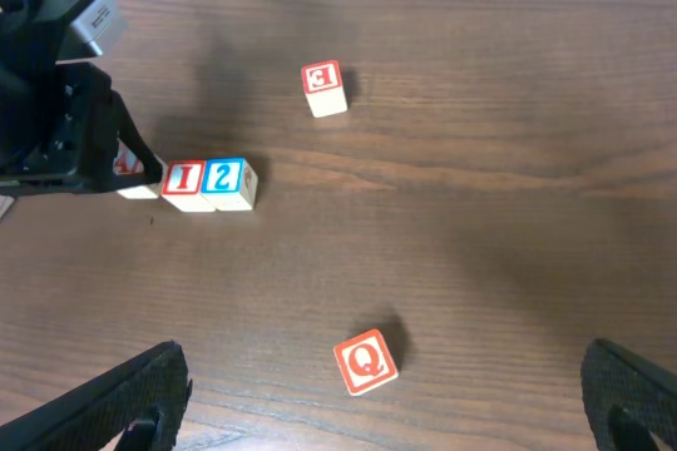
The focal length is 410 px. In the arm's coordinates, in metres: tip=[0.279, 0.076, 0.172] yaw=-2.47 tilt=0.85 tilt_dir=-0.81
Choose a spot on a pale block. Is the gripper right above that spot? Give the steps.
Pale block: pixel (186, 171)
Going straight down, the gripper lands at: (407, 394)
Error right in the picture ≈ -0.162 m
Error up in the picture ≈ 0.152 m
Picture right, in the arm's axes = (cos(yaw), sin(yaw)) = (cos(-2.47), sin(-2.47)) = (-0.783, -0.622)
Picture up, in the arm's axes = (-sin(yaw), cos(yaw)) = (0.622, -0.783)
Move = error right * picture right + error up * picture up = -0.162 * (-0.783, -0.622) + 0.152 * (0.622, -0.783) = (0.221, -0.018) m
Goal = tip + move = (0.279, 0.076) + (0.221, -0.018) = (0.500, 0.058) m
Distance to move = sqrt(0.221^2 + (-0.018)^2) = 0.222 m
Lined up (within 0.02 m)? 0.222 >= 0.02, so no
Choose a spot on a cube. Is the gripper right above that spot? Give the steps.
Cube: pixel (230, 177)
Going straight down, the gripper lands at: (407, 394)
Error right in the picture ≈ -0.126 m
Error up in the picture ≈ 0.145 m
Picture right, in the arm's axes = (cos(yaw), sin(yaw)) = (cos(-2.47), sin(-2.47)) = (-0.783, -0.622)
Picture up, in the arm's axes = (-sin(yaw), cos(yaw)) = (0.622, -0.783)
Move = error right * picture right + error up * picture up = -0.126 * (-0.783, -0.622) + 0.145 * (0.622, -0.783) = (0.189, -0.035) m
Goal = tip + move = (0.279, 0.076) + (0.189, -0.035) = (0.468, 0.041) m
Distance to move = sqrt(0.189^2 + (-0.035)^2) = 0.192 m
Lined up (within 0.02 m)? 0.192 >= 0.02, so no
